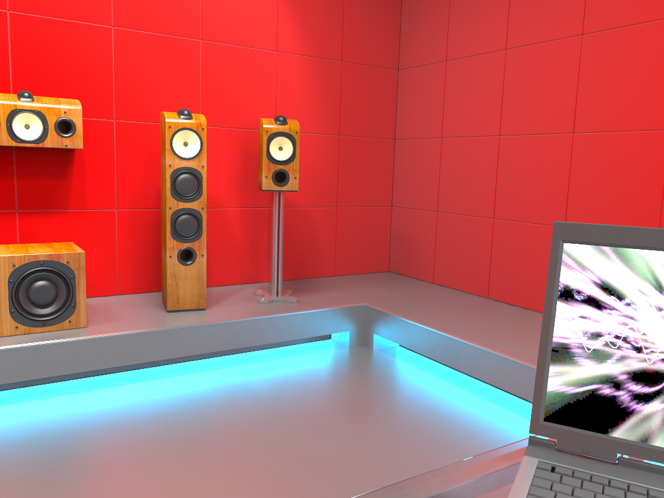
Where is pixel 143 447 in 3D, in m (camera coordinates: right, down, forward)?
(-0.69, 0.72, 2.10)

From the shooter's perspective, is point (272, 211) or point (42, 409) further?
point (272, 211)

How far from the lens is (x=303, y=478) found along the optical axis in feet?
6.29

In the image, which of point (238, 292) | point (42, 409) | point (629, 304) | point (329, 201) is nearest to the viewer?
point (629, 304)

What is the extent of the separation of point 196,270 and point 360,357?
1.00 metres

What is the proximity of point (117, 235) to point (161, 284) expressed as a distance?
40 cm

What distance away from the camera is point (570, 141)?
306 cm

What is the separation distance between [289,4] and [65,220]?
6.29 ft

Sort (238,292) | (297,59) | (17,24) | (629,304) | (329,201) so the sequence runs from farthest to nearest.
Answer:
(329,201), (297,59), (238,292), (17,24), (629,304)

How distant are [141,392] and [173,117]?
4.40ft

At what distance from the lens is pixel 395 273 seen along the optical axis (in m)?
4.33

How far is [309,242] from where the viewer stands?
400cm

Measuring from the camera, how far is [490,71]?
3.49 m

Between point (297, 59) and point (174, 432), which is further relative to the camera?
point (297, 59)

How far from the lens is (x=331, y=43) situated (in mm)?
3884

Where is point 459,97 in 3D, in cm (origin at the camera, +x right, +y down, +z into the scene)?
(82, -98, 372)

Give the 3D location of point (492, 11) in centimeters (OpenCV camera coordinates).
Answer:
(96, -142, 345)

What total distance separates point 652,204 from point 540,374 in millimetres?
2402

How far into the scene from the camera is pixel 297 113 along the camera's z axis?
3817 millimetres

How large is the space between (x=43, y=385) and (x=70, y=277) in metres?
0.51

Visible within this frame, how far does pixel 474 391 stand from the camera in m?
2.72

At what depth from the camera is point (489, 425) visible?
2367 mm

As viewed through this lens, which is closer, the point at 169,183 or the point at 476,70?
the point at 169,183
